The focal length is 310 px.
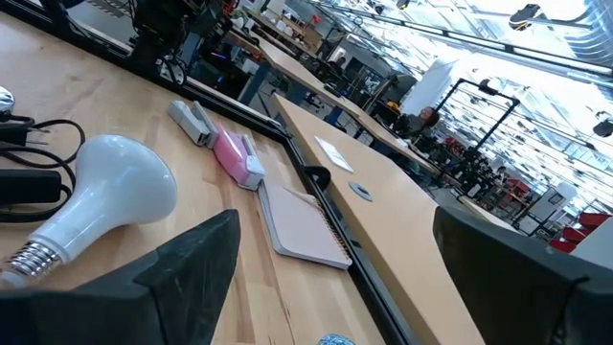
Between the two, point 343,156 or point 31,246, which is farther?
point 343,156

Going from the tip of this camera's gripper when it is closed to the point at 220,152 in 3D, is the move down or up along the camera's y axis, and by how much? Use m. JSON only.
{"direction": "up", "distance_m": 0.051}

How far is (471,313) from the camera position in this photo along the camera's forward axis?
88mm

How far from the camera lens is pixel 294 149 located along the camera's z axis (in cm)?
77.6

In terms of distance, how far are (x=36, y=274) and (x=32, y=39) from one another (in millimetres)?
486

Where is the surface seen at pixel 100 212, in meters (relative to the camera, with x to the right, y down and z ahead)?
(-0.160, 0.031, 0.243)

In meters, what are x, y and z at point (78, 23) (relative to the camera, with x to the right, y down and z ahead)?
(-0.439, -0.291, 0.599)

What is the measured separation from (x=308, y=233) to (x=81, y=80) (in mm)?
427

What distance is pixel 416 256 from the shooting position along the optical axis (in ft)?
2.016

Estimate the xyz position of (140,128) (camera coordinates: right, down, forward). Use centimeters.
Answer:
(-24.3, -6.5, 46.1)

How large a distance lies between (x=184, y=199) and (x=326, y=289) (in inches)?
8.35

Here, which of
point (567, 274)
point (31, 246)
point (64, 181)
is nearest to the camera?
point (567, 274)

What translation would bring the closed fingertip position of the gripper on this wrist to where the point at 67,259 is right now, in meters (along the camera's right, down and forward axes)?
(-0.175, 0.042, 0.105)

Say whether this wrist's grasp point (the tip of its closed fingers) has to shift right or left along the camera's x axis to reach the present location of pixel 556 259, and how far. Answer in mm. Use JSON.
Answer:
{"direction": "right", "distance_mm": 45}

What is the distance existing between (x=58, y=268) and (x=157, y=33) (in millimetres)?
512

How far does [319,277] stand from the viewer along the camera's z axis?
412 millimetres

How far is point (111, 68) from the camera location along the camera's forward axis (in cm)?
58.2

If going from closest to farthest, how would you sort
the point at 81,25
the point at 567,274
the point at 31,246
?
the point at 567,274
the point at 31,246
the point at 81,25

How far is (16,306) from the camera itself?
0.035 m

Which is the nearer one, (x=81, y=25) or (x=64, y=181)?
(x=64, y=181)

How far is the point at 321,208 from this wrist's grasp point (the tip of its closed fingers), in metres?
0.466

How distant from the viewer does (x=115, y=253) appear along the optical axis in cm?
26.8

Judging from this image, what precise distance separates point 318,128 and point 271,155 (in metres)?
0.460

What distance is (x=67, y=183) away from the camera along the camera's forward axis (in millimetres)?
300

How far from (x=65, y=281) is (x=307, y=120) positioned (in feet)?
3.215

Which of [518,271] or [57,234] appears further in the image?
[57,234]

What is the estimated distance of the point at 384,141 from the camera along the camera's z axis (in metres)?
2.487
